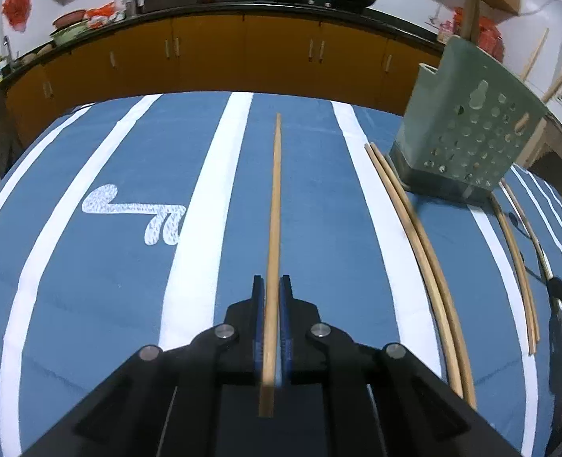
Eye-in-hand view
Input: In this picture, how far from the camera is the spot at pixel [120, 229]?
Output: 144 millimeters.
Input: distance camera the spot at pixel [282, 394]
Output: 98 millimeters.
Input: distance from the spot at pixel [183, 212] to the spot at pixel [120, 229]?
Output: 49 millimeters.
